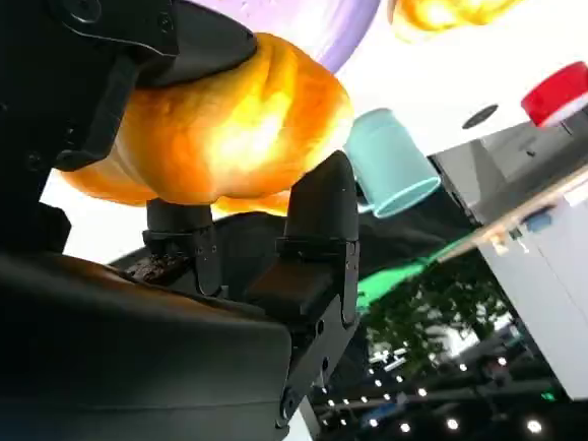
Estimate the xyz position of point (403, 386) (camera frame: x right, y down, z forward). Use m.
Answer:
(1.202, 1.826, 4.300)

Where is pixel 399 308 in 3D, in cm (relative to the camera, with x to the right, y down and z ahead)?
(112.0, 93.5, 419.3)

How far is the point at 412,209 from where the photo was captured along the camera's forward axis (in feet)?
3.364

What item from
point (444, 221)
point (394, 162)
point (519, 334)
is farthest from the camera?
point (519, 334)

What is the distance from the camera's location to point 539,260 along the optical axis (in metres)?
2.105

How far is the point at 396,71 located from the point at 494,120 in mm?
332

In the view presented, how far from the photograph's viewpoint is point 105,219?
0.376 meters

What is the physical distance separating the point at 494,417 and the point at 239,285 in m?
4.204

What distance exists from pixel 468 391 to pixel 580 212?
2989 mm

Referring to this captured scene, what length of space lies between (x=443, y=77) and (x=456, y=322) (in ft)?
13.557

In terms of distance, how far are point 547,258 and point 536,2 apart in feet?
6.772

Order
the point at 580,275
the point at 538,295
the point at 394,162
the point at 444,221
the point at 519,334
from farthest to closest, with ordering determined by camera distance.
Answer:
the point at 519,334 → the point at 538,295 → the point at 580,275 → the point at 444,221 → the point at 394,162

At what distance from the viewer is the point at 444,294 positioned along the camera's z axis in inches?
162.34

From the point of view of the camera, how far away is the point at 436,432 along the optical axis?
4113 mm

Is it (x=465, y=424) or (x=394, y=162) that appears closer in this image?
(x=394, y=162)

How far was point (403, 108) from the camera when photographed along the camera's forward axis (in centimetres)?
44.0

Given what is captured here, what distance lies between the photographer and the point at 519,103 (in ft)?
1.949

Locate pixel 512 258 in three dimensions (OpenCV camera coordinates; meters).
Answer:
(1.265, 0.221, 2.277)

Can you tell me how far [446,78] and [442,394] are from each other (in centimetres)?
447.8

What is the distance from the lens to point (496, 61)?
1.424 ft

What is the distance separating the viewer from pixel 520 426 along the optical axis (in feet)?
12.614

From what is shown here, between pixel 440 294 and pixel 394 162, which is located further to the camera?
pixel 440 294

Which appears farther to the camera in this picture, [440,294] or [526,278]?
[440,294]
